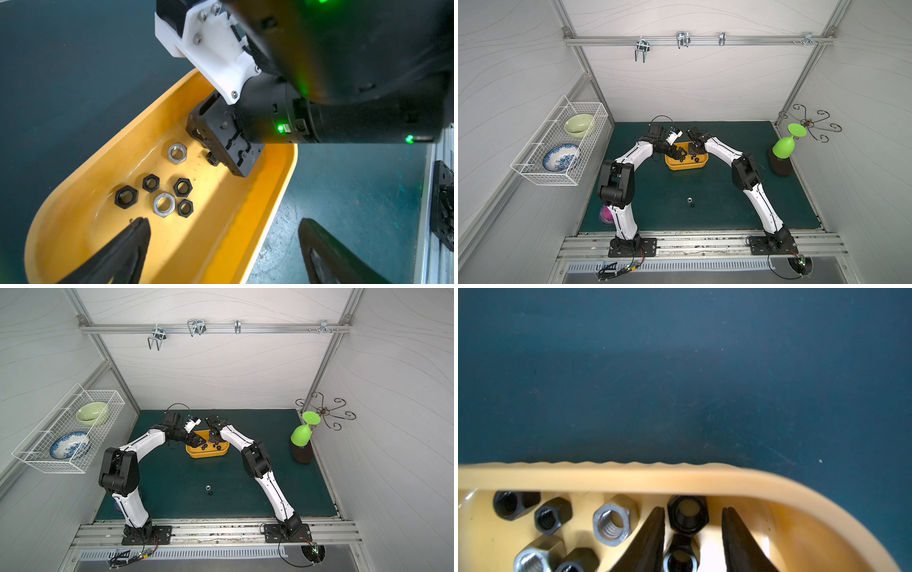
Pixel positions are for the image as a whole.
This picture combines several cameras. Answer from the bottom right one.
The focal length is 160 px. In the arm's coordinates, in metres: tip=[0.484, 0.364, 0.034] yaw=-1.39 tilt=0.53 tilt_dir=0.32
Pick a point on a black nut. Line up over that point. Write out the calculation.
Black nut: at (687, 515)
Going straight down, the gripper lands at: (691, 514)
Error right in the picture ≈ -0.002 m
Error up in the picture ≈ -0.002 m
Picture right, in the arm's axes = (cos(yaw), sin(yaw)) = (cos(-1.39), sin(-1.39)) = (0.180, -0.984)
Picture up, in the arm's axes = (-sin(yaw), cos(yaw)) = (0.984, 0.180)
Move = error right × picture right + error up × picture up = -0.002 × (0.180, -0.984) + (-0.002) × (0.984, 0.180) = (-0.002, 0.002) m
Goal = tip + move = (0.484, 0.364) + (-0.002, 0.002) = (0.482, 0.366) m
Distance to move = √((-0.002)² + 0.002²) = 0.003 m
Already lined up (within 0.02 m)? 0.003 < 0.02, so yes
